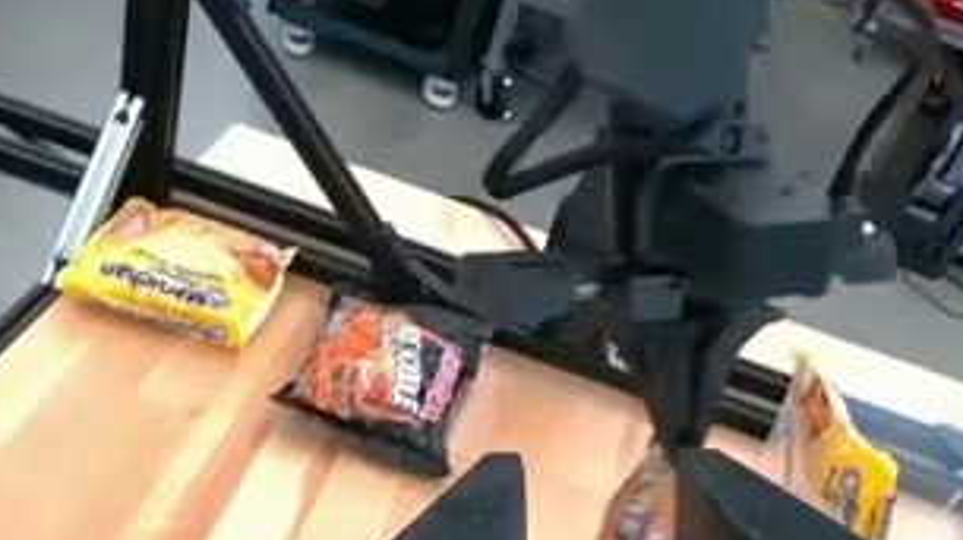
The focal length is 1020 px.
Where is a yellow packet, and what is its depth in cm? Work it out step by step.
Position in the image: (165, 266)
Endpoints: (91, 240), (273, 303)
Span in pixels = √((273 − 91)² + (303 − 240)²) = 193 px
Physical span ≈ 13.6 cm
Distance = focal length × physical span ÷ span in pixels = 1020 × 13.6 ÷ 193 = 71.9 cm
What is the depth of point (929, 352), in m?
2.655
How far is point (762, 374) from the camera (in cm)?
84.9
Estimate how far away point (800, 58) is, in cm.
401.9
